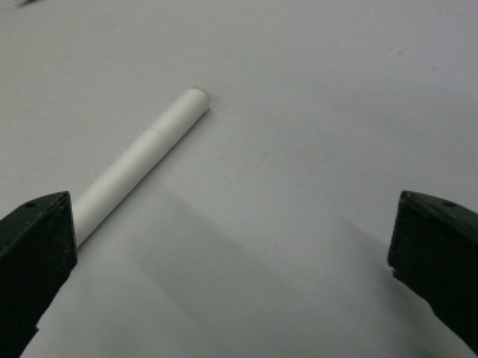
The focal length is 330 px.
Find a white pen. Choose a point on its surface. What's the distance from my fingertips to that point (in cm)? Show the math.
Where the fingertips would meet: pixel (226, 197), depth ~ 11.2 cm
White pen: pixel (142, 152), depth ~ 13.5 cm
Forward = object depth - fingertip depth = 13.5 - 11.2 = 2.3 cm
Right of the fingertips ~ -3.3 cm
Down from the fingertips ~ -1.7 cm
Distance = sqrt(forward**2 + right**2 + down**2) = sqrt(2.3**2 + (-3.3)**2 + (-1.7)**2) = 4.4 cm
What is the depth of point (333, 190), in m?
0.119
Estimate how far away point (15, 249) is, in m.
0.062
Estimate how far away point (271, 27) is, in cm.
16.7
